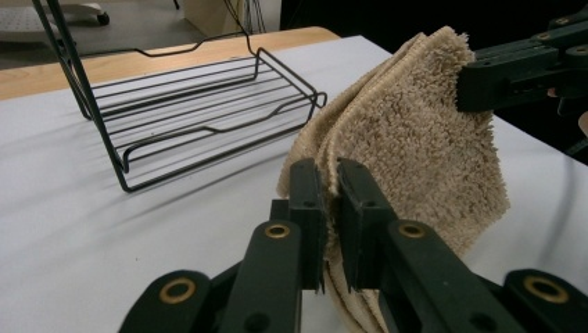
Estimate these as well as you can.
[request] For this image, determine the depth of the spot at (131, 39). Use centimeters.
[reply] 160.2 cm
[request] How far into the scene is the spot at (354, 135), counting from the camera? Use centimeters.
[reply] 10.5 cm
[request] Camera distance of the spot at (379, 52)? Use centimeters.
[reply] 54.2 cm
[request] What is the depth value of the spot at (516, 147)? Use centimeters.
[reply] 39.0 cm
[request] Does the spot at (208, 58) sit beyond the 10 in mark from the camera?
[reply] yes
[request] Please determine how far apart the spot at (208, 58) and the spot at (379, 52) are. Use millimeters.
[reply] 300 mm
